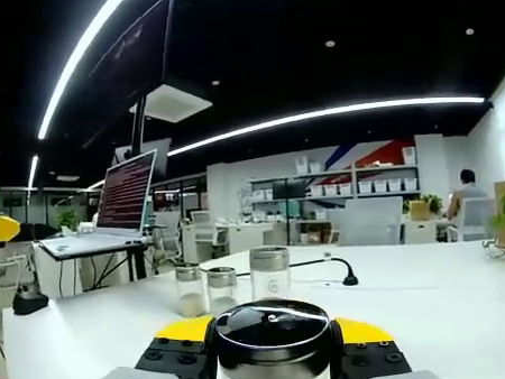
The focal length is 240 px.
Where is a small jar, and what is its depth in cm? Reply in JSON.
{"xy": [268, 259], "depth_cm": 30.6}
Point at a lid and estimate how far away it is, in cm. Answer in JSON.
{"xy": [273, 342], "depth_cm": 8.5}
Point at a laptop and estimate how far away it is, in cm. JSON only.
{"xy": [126, 186], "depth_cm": 62.8}
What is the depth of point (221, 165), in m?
5.714
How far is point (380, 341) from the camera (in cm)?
7.7
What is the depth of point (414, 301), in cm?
36.5
